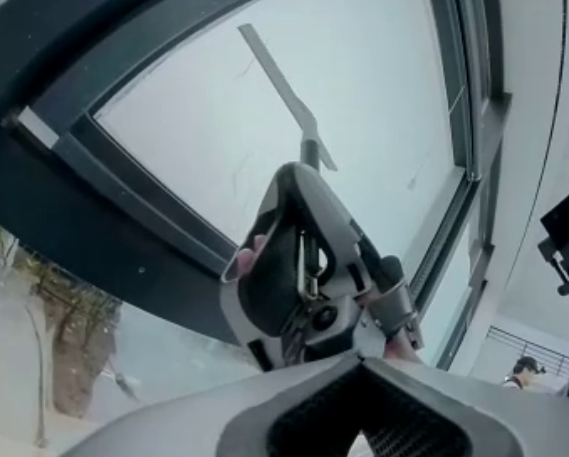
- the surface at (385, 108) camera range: 480 mm
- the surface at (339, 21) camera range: 346 mm
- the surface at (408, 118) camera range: 547 mm
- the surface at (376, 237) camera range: 598 mm
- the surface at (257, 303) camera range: 154 mm
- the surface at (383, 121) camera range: 489 mm
